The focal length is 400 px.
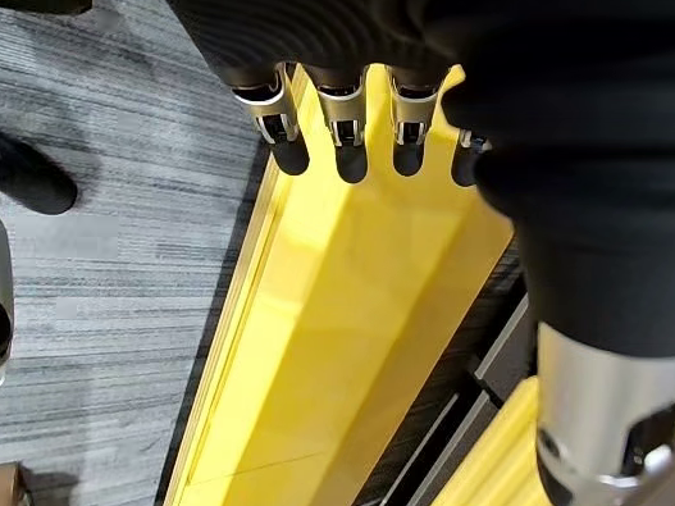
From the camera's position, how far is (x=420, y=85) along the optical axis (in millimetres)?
132

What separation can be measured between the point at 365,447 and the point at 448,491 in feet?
2.49

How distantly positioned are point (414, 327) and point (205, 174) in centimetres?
44.8

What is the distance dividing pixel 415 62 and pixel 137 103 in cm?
58.4

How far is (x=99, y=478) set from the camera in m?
0.88

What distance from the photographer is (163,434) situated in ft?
2.97

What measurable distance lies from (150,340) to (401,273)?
483mm

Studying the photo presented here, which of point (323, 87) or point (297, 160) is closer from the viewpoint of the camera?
point (323, 87)

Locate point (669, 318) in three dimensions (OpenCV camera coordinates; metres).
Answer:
(0.044, 0.009, 0.049)

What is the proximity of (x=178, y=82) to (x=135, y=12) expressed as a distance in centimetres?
9.0

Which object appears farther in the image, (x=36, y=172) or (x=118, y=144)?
(x=118, y=144)

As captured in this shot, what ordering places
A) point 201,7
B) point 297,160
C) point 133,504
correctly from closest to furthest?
1. point 201,7
2. point 297,160
3. point 133,504

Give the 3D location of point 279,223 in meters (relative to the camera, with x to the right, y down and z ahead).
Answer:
(-0.070, -0.036, 0.504)

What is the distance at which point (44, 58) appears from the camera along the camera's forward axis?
0.51 metres

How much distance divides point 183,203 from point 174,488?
0.48 metres

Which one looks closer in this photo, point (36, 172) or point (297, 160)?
point (297, 160)

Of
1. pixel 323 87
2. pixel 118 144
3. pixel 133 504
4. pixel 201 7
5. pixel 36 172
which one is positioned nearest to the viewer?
pixel 201 7

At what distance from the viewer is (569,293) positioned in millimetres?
55

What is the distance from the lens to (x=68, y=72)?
1.737 feet

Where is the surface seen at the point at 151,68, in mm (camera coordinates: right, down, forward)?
(-244, -245, 564)

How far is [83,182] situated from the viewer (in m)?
0.60

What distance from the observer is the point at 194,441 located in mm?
653

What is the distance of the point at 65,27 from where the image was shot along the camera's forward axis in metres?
0.51
